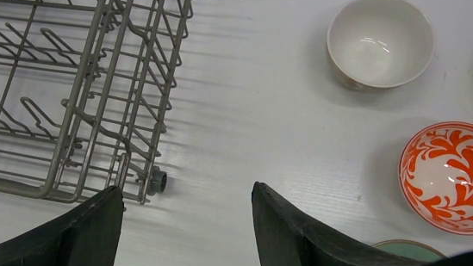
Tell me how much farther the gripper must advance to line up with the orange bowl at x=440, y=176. About 13.6 cm.
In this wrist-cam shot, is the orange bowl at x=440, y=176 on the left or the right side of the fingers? Right!
